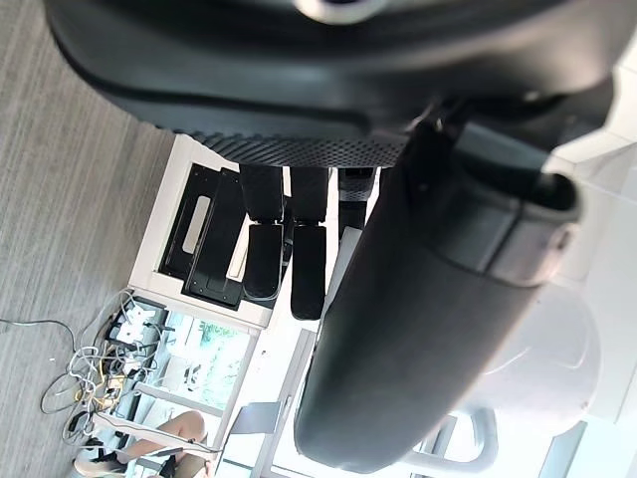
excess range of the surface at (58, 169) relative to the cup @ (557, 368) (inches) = 32.1
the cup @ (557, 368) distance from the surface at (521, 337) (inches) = 0.8
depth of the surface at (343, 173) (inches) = 5.0
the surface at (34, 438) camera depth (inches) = 46.4
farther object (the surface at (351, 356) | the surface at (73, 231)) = surface at (73, 231)
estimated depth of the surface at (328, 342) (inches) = 2.6
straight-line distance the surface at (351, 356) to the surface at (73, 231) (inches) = 54.6
